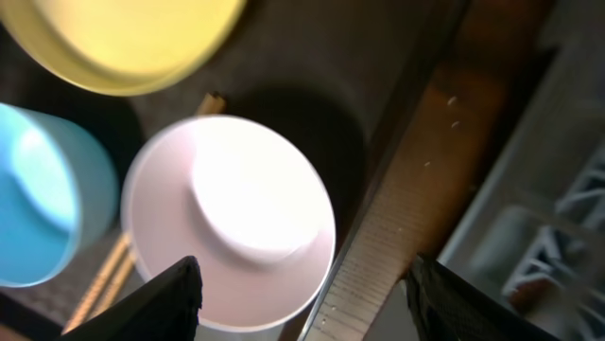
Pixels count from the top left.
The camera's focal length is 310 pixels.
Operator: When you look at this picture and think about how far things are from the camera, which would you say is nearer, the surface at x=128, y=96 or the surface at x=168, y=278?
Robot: The surface at x=168, y=278
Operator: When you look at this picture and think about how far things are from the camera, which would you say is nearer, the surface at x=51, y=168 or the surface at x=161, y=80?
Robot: The surface at x=161, y=80
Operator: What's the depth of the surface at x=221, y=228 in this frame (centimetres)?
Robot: About 20.9 centimeters
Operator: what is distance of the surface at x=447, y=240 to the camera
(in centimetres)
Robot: About 18.2 centimeters
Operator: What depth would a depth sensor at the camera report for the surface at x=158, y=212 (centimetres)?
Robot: About 18.2 centimeters
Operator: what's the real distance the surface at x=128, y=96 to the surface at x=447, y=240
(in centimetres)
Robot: About 22.4 centimeters
